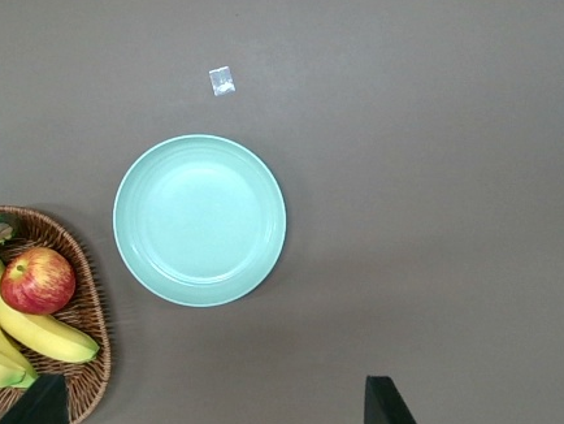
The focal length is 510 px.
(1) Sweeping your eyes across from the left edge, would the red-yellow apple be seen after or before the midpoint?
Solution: before
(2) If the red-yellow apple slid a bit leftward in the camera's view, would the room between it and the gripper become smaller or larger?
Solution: larger
